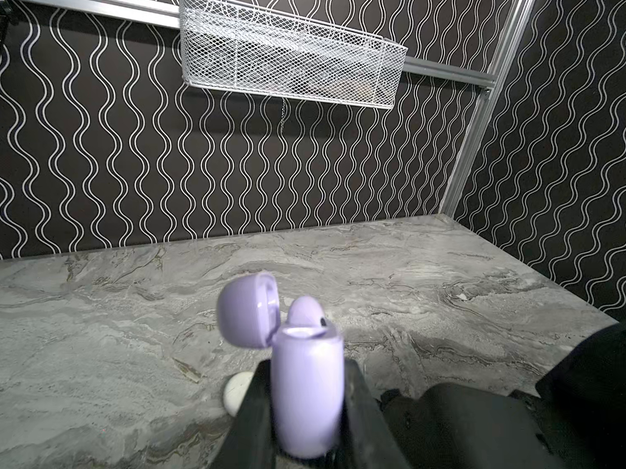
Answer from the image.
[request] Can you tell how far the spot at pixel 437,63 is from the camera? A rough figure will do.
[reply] ~69 cm.
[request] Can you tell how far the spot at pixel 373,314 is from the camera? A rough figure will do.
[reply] ~51 cm.
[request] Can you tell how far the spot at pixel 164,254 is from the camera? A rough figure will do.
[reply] ~56 cm.
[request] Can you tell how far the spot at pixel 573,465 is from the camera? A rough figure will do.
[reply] ~13 cm.
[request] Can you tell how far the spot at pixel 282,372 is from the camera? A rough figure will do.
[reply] ~7 cm.
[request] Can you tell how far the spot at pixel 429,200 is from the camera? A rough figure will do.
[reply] ~96 cm.
